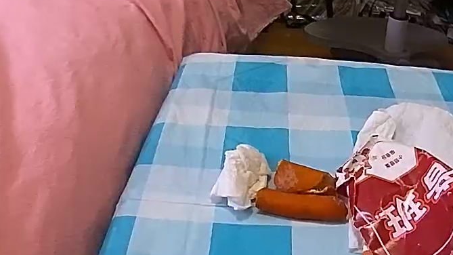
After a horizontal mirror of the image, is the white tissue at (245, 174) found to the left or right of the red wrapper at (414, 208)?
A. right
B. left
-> A.
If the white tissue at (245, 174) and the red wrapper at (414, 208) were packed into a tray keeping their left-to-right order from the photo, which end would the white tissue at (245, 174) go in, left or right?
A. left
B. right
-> A.
